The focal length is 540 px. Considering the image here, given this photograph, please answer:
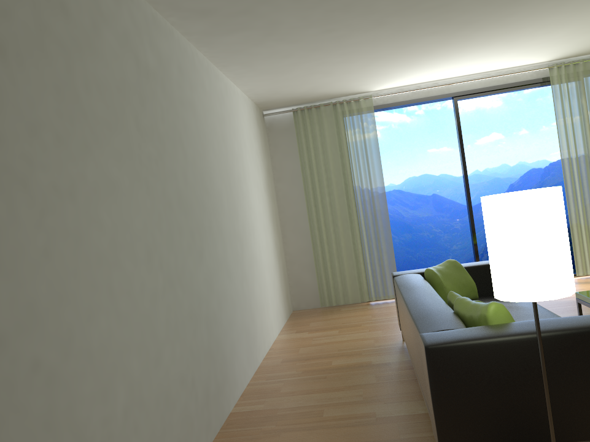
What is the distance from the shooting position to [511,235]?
6.49 ft

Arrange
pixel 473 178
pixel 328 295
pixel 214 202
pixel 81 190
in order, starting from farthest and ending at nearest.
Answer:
1. pixel 473 178
2. pixel 328 295
3. pixel 214 202
4. pixel 81 190

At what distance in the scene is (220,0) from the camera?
3.34 m

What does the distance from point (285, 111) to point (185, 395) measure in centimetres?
468

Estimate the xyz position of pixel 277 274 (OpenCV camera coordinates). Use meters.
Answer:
(-0.21, 0.63, 6.34)

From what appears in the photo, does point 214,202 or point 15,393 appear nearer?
point 15,393

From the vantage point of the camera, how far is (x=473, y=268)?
4.60 m

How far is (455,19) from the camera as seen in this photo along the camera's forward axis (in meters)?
4.39

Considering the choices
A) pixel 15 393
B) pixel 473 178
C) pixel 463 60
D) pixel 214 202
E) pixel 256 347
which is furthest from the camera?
pixel 473 178

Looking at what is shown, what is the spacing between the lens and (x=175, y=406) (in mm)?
2755

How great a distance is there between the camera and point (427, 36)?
4.75m

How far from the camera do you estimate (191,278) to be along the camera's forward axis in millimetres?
3277

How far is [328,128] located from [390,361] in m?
3.45

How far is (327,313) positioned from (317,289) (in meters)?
0.53

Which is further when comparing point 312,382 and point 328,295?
point 328,295

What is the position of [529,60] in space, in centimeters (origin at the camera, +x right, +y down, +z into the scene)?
(272, -186, 636)

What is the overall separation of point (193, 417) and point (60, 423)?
1301mm

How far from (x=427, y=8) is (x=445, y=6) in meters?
0.13

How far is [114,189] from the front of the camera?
7.92 feet

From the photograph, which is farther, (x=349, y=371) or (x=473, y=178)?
(x=473, y=178)

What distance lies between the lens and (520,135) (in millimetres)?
12387

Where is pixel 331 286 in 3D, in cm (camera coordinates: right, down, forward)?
(47, 84, 695)

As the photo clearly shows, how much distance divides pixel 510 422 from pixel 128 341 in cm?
168
